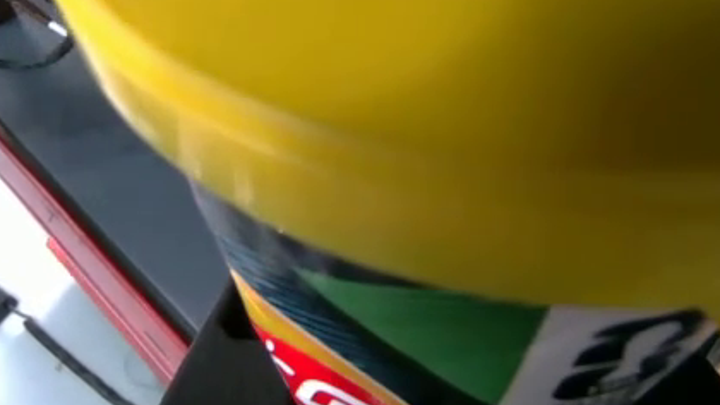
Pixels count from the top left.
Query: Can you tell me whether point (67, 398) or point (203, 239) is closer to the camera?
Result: Point (203, 239)
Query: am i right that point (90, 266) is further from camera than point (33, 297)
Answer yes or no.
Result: No
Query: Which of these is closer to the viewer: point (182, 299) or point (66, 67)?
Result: Point (182, 299)
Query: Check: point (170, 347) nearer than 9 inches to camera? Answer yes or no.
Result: No
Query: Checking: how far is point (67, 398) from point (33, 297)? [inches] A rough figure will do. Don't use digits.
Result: Eleven inches
